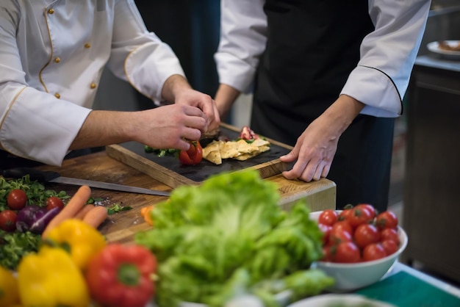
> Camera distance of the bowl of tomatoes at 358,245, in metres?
1.70
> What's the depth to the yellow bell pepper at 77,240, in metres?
1.58
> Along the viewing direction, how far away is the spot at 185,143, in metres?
2.14
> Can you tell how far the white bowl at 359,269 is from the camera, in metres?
1.64
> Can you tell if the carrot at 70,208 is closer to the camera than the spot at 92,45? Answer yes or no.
Yes
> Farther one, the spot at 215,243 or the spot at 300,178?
spot at 300,178
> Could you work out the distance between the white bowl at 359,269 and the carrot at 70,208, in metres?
0.64
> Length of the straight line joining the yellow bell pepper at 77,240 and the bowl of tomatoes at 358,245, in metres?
0.54
